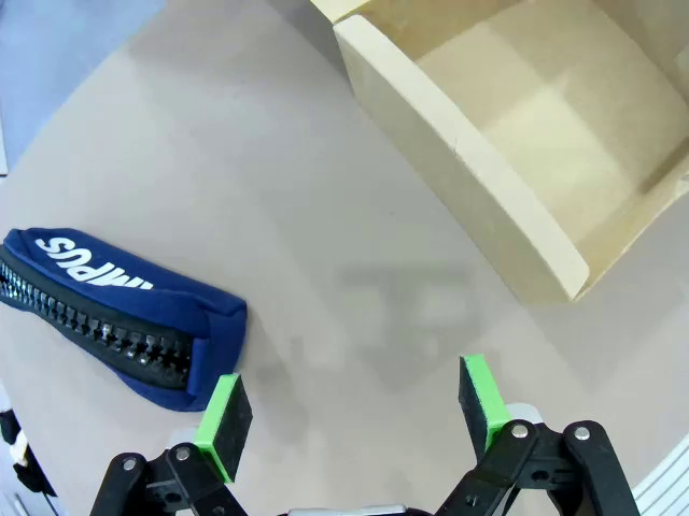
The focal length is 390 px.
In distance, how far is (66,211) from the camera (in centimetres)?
29.9

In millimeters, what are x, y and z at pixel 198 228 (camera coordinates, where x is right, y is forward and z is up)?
(-108, 272, 26)

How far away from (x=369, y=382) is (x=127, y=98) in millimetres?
322

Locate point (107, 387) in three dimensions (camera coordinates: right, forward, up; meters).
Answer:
(-0.199, 0.272, -0.103)

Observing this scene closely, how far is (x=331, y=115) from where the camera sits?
26.7 cm

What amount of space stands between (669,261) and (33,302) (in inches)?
16.74

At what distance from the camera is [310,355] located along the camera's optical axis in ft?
0.821

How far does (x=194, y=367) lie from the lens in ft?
0.644

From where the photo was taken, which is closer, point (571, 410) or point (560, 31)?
point (571, 410)

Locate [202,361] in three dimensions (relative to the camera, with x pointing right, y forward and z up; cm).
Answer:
(-7.9, 20.1, -5.4)

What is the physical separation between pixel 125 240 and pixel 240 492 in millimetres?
216

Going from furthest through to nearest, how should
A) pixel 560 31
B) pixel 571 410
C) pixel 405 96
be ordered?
pixel 560 31
pixel 571 410
pixel 405 96

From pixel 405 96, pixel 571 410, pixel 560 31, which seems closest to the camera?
pixel 405 96

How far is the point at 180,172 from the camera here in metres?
0.281

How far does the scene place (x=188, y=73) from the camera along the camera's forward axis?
0.959 ft

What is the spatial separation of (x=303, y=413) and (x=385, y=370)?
63mm

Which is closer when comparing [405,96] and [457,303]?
[405,96]

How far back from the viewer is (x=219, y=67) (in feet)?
0.944

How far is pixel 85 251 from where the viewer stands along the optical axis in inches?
10.17

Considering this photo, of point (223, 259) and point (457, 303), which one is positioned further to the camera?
point (223, 259)

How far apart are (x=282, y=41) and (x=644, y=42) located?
1.017 ft

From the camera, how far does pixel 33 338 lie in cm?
29.2

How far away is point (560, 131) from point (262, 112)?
22.0 cm
